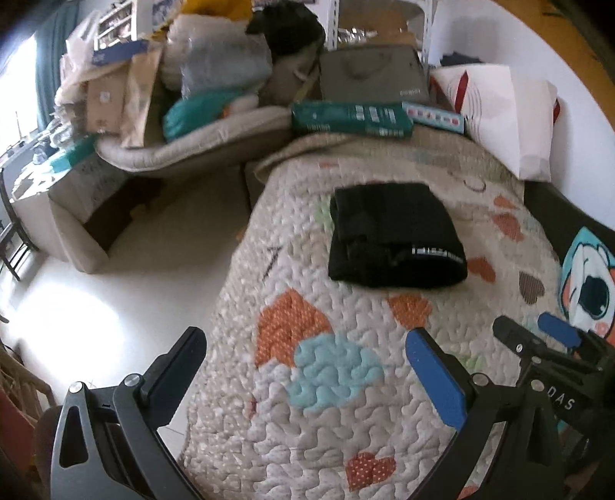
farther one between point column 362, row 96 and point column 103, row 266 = point column 103, row 266
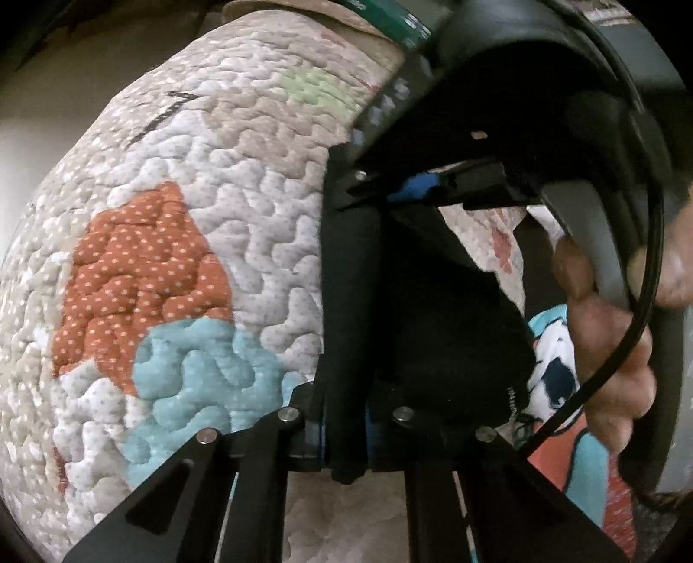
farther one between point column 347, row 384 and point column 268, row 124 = point column 268, row 124
